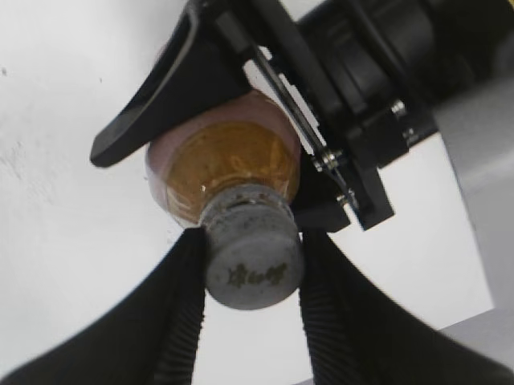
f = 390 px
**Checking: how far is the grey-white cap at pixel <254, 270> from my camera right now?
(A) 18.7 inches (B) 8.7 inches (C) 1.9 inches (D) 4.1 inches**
D

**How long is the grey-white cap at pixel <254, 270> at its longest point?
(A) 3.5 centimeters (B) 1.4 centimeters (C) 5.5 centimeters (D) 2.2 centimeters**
A

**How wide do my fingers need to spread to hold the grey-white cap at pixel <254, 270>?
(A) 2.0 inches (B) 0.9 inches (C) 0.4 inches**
B

